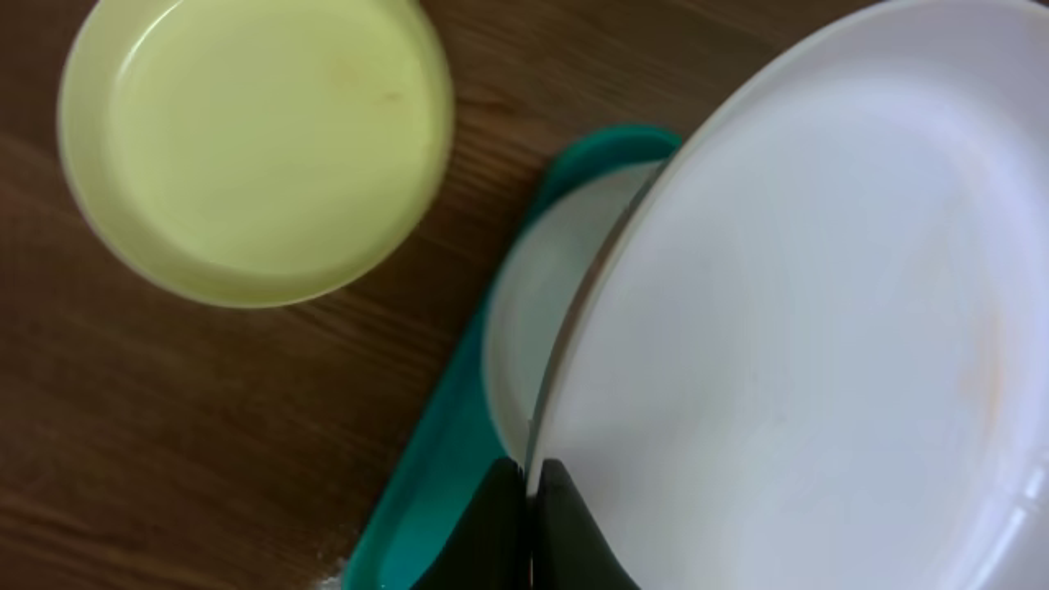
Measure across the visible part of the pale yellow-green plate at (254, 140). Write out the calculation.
Real size ≈ 18.8 cm
Opposite edges: (59, 154), (448, 154)
Apparent size = 448 - 59 = 389 px
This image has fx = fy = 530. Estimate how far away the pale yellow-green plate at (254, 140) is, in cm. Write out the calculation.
Distance = focal length · real size / apparent size = 530 · 18.8 / 389 = 25.6 cm
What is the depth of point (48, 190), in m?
0.275
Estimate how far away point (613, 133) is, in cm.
27.6
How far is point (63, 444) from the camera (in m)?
0.271
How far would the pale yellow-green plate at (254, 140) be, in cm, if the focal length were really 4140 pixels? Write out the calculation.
Distance = focal length · real size / apparent size = 4140 · 18.8 / 389 = 200.1 cm
